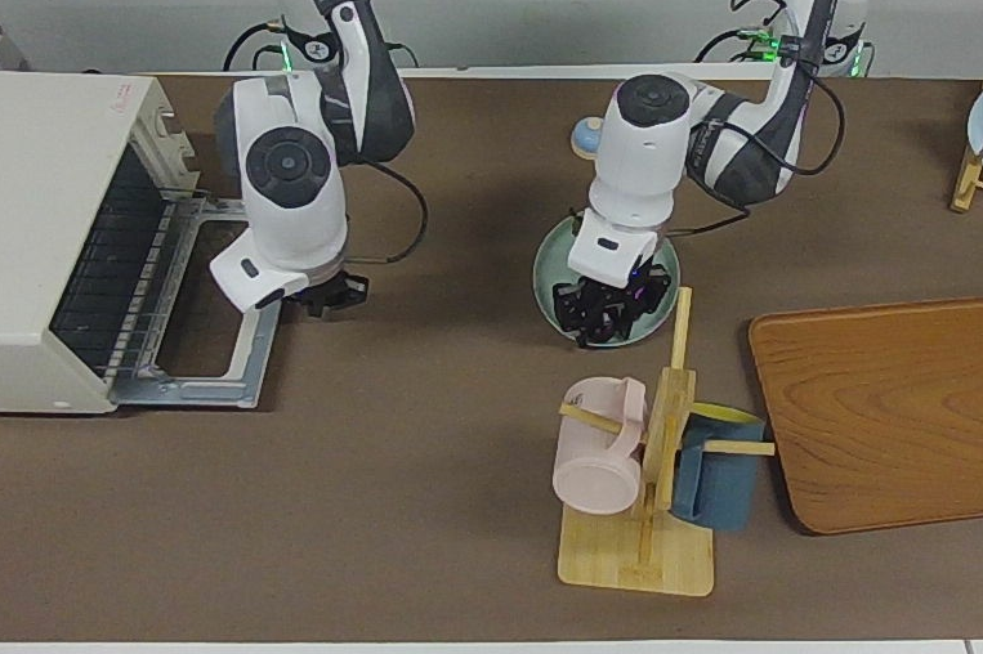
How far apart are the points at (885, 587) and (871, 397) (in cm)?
21.1
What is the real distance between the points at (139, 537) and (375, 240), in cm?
43.1
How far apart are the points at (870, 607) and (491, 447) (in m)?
0.428
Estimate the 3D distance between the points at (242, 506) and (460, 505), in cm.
23.5
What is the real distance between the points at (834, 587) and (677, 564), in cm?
16.3
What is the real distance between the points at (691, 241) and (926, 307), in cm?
30.8
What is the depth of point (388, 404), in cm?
92.5
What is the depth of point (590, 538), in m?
0.834
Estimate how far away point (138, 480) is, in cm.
87.0
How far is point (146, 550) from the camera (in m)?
0.829
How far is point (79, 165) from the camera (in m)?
0.865
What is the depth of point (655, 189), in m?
0.757
